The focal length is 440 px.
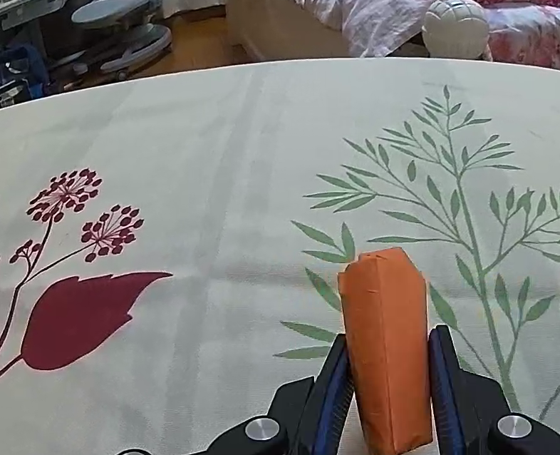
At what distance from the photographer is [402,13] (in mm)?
558

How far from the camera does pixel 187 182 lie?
256 millimetres

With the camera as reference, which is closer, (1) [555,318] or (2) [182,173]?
(1) [555,318]

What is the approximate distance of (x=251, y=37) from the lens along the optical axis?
1.787m

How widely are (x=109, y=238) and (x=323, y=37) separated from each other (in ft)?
2.172

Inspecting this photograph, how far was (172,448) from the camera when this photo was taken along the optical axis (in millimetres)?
143

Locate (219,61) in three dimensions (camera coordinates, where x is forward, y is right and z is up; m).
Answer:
(2.036, -0.325, 0.800)

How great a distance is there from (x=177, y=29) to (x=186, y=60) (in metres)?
0.569

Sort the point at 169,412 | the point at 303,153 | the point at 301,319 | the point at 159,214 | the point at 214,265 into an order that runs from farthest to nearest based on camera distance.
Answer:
the point at 303,153 → the point at 159,214 → the point at 214,265 → the point at 301,319 → the point at 169,412

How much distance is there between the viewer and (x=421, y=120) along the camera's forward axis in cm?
28.1

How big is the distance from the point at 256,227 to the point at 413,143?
115 millimetres

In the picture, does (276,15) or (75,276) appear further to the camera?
(276,15)

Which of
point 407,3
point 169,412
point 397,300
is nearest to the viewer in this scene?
point 397,300

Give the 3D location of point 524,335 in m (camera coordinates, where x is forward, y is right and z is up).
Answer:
(0.155, 0.098, -0.045)

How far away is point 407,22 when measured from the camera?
1.810ft

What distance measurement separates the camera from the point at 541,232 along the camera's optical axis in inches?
7.66

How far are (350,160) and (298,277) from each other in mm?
92

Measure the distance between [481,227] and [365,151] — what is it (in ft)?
0.288

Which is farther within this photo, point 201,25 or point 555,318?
point 201,25

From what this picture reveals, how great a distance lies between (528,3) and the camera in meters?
0.576

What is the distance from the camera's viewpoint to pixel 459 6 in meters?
0.480

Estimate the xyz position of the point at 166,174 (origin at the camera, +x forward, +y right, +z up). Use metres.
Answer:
(0.266, -0.072, 0.032)

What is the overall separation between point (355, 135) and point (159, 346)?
0.176 m
